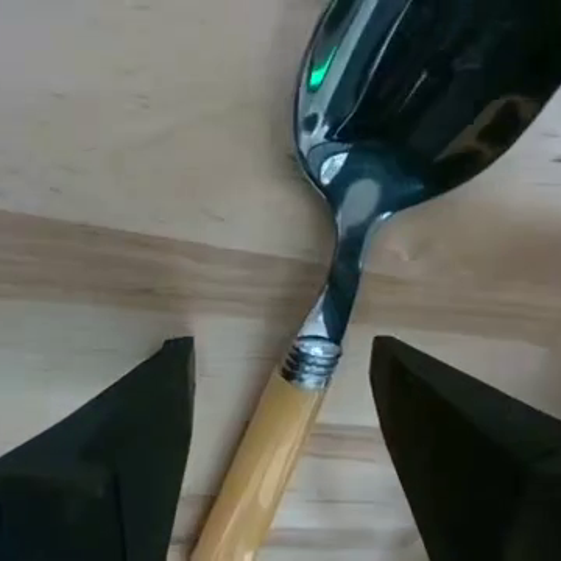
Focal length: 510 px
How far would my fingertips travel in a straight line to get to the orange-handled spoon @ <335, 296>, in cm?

1.9

